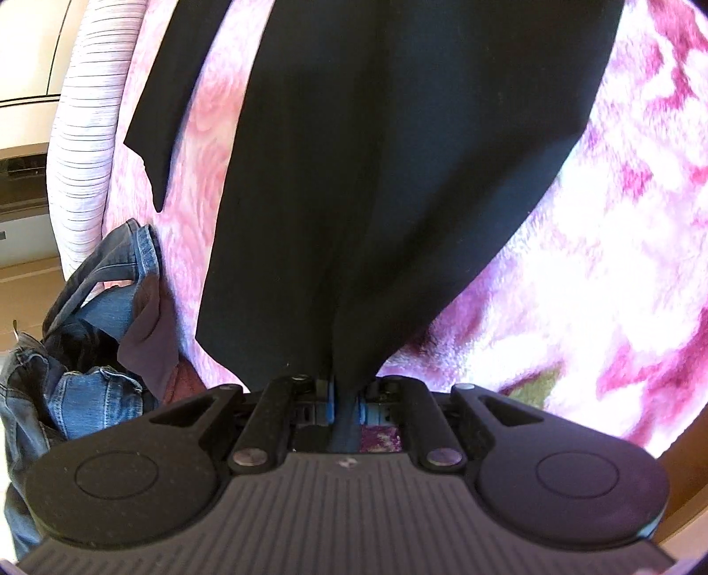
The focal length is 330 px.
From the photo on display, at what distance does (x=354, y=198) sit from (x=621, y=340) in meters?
0.125

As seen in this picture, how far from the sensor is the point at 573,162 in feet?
0.277

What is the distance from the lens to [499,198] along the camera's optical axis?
101 millimetres

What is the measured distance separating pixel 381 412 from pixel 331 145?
120 millimetres

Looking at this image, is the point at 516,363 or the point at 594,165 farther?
the point at 516,363

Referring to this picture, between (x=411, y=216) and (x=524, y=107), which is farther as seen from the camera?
(x=411, y=216)

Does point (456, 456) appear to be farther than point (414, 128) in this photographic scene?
No

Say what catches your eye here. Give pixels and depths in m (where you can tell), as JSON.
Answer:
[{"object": "black garment", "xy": [398, 155], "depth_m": 0.121}, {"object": "striped pale pillow", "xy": [84, 146]}]

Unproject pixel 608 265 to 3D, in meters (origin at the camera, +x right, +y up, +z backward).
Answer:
(0.084, 0.008, -0.084)

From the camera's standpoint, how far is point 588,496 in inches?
1.58

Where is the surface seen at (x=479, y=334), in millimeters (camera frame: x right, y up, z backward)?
(50, -17, -121)

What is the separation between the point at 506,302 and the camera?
0.365 ft

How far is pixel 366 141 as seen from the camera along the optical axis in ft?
0.437

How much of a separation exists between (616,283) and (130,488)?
0.462ft

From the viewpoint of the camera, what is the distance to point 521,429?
0.065 metres

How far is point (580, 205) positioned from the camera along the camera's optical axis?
3.40 inches

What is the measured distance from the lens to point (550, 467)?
51 millimetres
